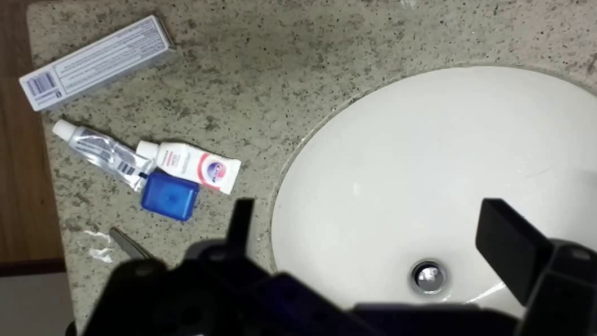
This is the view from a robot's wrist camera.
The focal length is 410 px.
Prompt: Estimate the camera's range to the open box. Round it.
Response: There isn't an open box in this view.

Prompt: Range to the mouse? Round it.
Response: The camera can't see the mouse from here.

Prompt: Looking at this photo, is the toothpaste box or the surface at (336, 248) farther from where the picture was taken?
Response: The surface at (336, 248)

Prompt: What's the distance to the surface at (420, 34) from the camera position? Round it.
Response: Approximately 40 cm

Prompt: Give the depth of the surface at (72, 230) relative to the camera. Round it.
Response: Approximately 43 cm

